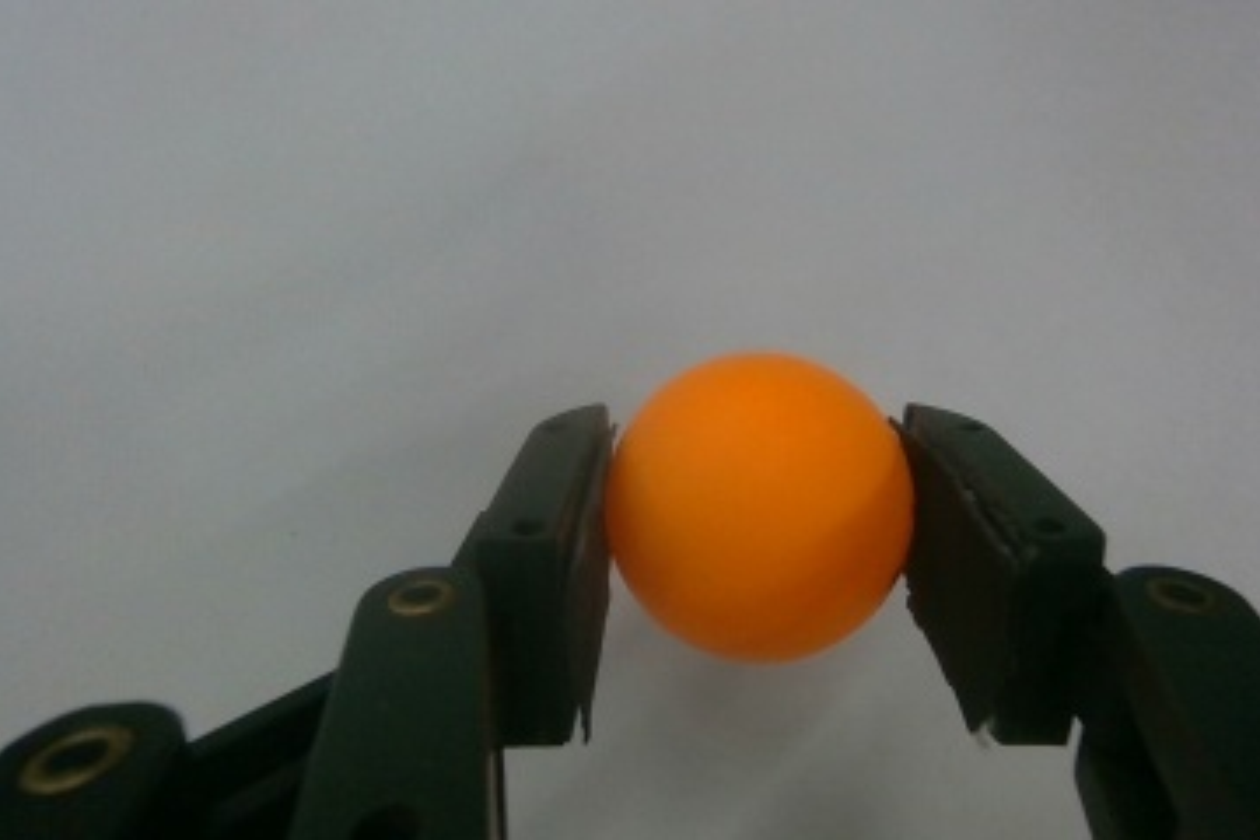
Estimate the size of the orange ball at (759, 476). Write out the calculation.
Physical size ≈ 3.6 cm
Opposite edges: (759, 355), (759, 659)
Size in the image = 659 − 355 = 304 px
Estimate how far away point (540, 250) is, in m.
0.178
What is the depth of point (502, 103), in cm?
19.6
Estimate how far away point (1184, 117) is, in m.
0.224
